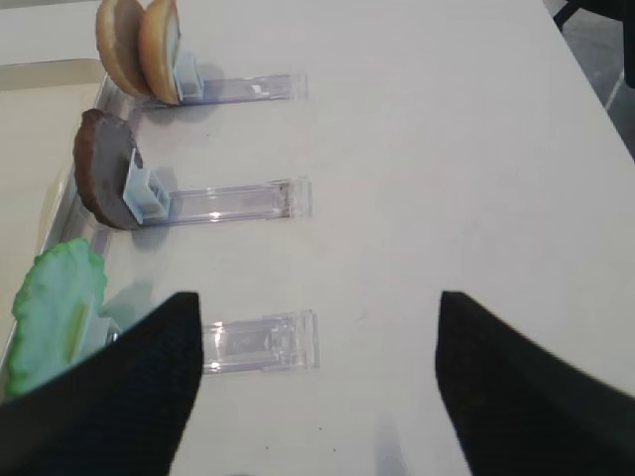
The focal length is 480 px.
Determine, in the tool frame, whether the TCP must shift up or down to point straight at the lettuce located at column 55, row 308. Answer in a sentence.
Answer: In the tool frame, pointing straight at the lettuce located at column 55, row 308 requires the gripper to move down.
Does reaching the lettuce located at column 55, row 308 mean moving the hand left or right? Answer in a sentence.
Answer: With the gripper as reference, the lettuce located at column 55, row 308 sits to the left.
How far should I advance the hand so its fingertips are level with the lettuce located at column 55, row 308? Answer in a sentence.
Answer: Depth-wise, along the approach, the lettuce located at column 55, row 308 lies in front of the fingers by 13.9 centimetres.
